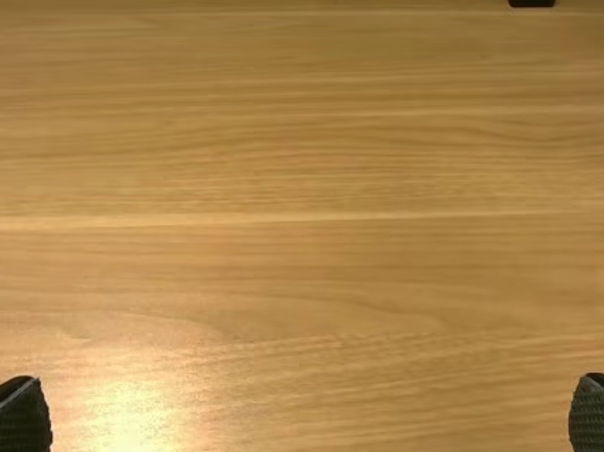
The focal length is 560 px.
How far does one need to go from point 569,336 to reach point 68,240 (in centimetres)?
25.6

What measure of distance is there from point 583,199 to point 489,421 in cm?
17.1

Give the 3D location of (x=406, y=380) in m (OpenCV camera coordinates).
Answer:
(0.045, 0.066, 0.239)

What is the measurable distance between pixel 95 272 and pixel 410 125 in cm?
22.9

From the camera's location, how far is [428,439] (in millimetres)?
220

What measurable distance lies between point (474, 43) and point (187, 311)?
0.363 meters

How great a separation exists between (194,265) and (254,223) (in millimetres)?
43

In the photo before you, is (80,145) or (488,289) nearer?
(488,289)

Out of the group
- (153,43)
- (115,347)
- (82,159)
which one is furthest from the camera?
(153,43)

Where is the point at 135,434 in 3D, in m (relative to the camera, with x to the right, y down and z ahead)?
(-0.065, 0.082, 0.218)

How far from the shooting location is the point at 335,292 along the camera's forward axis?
274 millimetres

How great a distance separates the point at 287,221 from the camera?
31.1cm

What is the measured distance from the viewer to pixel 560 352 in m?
0.252

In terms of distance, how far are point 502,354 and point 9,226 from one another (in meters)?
0.262

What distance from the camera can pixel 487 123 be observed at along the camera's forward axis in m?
0.390

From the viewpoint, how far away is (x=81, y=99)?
39.8cm

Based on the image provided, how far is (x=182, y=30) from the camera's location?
19.15 inches

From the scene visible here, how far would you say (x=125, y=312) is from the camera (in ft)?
0.859

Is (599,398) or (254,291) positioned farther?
(254,291)

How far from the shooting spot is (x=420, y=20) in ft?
1.697

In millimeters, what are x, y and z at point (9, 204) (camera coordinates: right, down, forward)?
(-166, -12, 314)

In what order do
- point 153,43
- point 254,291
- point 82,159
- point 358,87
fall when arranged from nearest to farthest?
point 254,291 → point 82,159 → point 358,87 → point 153,43
